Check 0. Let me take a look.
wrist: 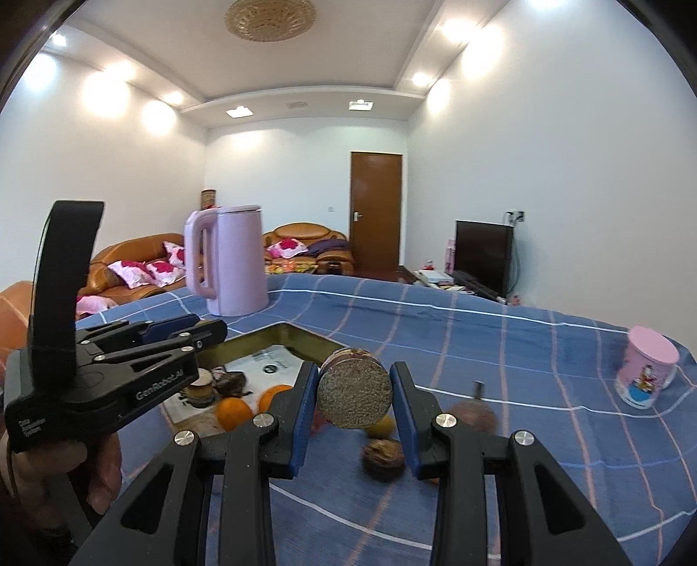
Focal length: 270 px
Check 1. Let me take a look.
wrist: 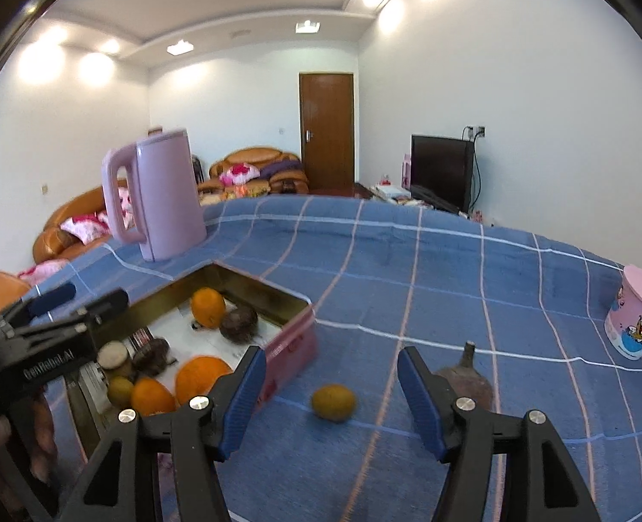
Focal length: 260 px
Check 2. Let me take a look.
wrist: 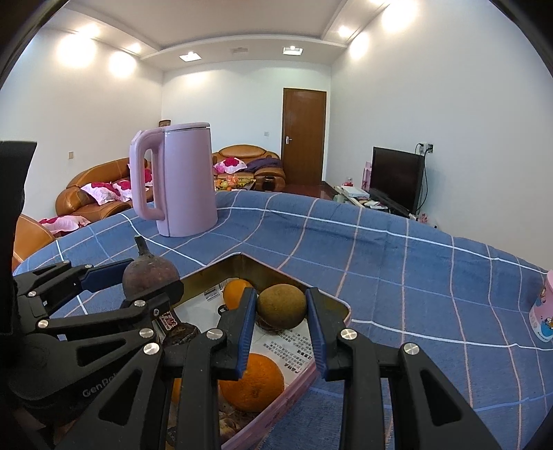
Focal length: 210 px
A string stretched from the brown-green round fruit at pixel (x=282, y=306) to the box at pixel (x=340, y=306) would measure 3.5 inches.
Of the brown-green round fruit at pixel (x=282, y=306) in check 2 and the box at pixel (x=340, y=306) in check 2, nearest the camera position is the brown-green round fruit.
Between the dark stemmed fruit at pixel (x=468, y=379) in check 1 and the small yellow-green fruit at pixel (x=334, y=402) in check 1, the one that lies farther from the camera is the small yellow-green fruit.
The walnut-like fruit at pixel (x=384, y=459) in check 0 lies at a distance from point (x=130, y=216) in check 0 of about 143.0 inches.
